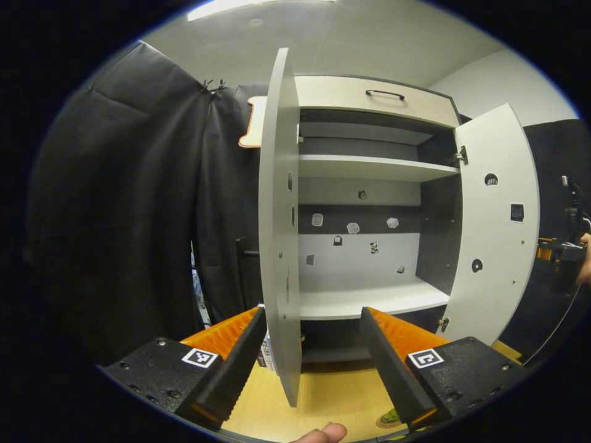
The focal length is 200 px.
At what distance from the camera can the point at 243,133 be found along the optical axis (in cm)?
77.0

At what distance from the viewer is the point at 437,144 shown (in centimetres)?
48.8

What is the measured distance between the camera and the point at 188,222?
0.717 m

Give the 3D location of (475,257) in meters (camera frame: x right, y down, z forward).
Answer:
(0.446, 0.102, 0.330)

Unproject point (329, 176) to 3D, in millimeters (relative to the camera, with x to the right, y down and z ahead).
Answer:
(116, -179, 658)

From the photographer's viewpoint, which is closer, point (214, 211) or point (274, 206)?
point (274, 206)

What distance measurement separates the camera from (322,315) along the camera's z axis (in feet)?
1.489

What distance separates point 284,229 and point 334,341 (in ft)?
1.840

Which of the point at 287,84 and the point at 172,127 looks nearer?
the point at 287,84

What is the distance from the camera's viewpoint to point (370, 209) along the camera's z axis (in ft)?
2.247

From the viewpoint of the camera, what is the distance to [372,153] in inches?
26.42

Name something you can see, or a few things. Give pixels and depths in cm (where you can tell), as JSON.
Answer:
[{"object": "green bottle", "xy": [391, 417]}, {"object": "cabinet", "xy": [365, 102], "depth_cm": 39.6}]

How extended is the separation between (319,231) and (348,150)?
36.2 centimetres

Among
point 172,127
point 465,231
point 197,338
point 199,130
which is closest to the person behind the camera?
point 197,338

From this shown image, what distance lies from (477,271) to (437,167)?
1.105 ft

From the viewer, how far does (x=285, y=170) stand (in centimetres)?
24.8

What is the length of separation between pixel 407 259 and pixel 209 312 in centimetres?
93.1

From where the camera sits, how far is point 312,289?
0.634 m
